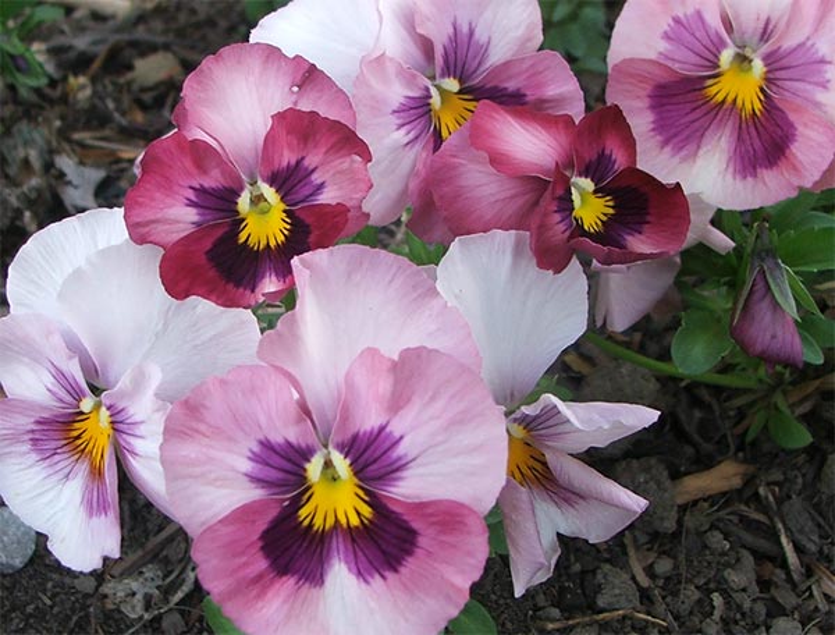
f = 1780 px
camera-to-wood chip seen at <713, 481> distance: 40.4 centimeters.
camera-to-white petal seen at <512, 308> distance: 30.6 centimeters.
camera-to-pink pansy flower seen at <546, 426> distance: 30.7 centimeters.
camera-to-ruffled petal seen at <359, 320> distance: 28.8 centimeters.
